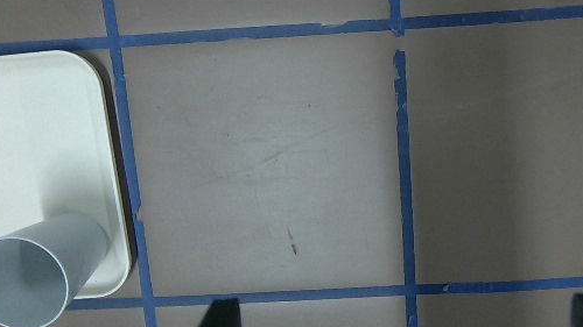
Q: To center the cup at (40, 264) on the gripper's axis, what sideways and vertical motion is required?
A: left by 290 mm, down by 105 mm
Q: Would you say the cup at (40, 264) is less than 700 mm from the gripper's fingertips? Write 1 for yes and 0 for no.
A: 1
